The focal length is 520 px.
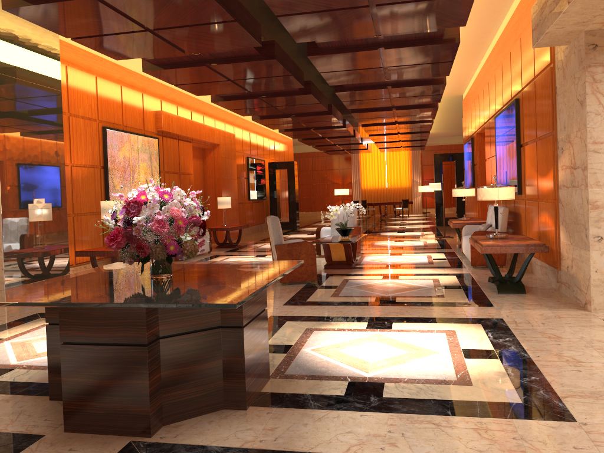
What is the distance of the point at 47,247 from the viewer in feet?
25.0

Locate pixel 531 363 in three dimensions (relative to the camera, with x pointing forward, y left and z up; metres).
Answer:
(3.69, -1.62, -1.12)

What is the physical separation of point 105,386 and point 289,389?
1.15 m

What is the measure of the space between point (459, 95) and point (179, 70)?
10752 millimetres

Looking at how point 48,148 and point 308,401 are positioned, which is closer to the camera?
point 308,401

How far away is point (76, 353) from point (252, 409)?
1.04 m

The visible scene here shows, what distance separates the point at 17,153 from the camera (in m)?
7.09

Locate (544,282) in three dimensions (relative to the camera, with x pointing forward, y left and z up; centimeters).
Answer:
(680, -316, -100)

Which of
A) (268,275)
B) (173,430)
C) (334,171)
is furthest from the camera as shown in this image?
(334,171)

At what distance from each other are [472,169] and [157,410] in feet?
39.9

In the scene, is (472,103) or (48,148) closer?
(48,148)

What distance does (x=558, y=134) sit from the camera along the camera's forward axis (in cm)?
601

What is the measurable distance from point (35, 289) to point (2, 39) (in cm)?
519

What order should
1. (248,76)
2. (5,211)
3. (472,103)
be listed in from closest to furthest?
(5,211)
(248,76)
(472,103)

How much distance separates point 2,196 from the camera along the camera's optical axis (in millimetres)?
6815

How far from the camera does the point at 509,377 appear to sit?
3.45m

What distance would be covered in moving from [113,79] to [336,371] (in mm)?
7836

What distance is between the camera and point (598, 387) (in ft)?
10.6

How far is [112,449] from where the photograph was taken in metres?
2.65

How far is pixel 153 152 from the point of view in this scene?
10.9 metres

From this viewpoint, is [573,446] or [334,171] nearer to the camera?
[573,446]

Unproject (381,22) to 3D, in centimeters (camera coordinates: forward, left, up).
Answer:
(625, -95, 219)

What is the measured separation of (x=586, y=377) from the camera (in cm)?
339
